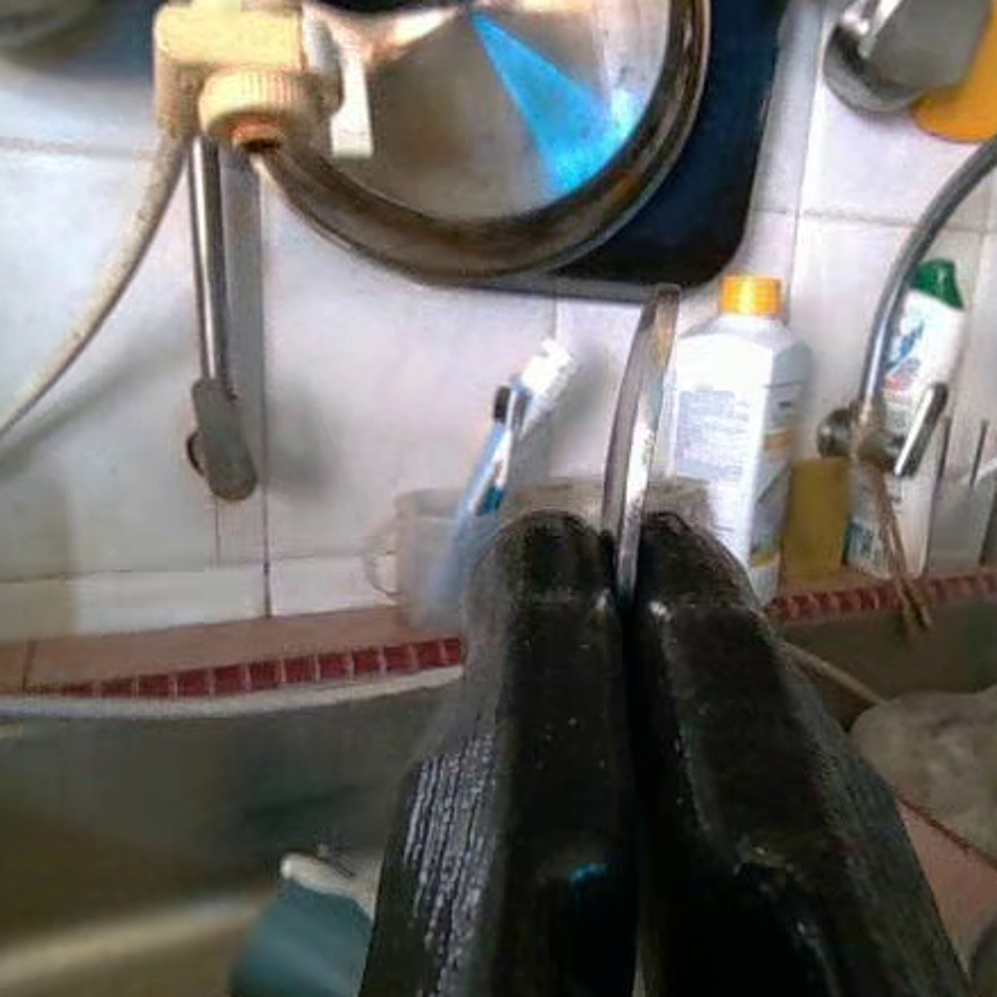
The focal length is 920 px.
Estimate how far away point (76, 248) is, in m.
0.486
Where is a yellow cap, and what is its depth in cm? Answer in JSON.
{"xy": [746, 294], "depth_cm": 58.9}
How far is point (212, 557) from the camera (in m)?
0.559
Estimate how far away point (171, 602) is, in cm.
55.4
